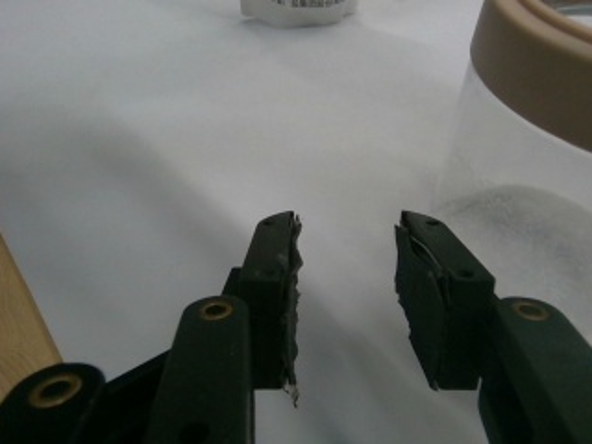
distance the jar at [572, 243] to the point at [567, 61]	0.043 m
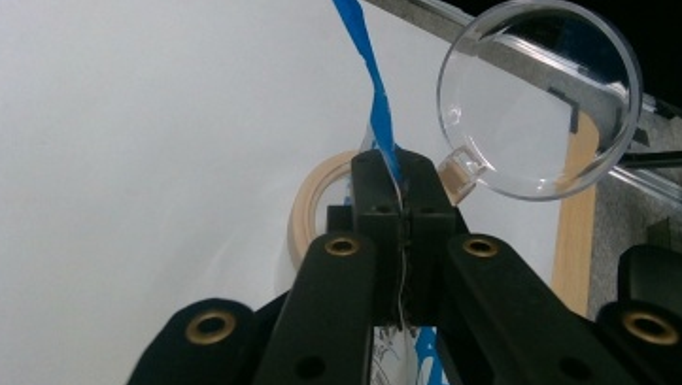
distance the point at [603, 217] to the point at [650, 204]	0.210 m
